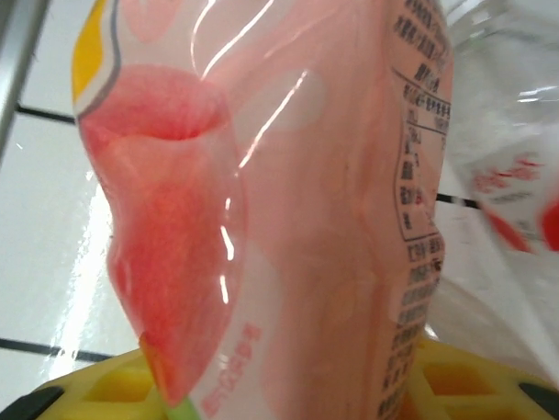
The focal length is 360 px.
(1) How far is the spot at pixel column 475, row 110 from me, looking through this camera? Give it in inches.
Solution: 7.0 in
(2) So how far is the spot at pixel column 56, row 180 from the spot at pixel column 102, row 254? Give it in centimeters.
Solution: 3.9 cm
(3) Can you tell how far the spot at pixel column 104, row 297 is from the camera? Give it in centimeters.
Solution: 15.7 cm
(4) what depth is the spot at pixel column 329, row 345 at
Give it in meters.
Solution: 0.050 m
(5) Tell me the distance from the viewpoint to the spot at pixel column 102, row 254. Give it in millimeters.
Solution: 159 mm
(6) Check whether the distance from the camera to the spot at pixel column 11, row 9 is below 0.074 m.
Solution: Nope
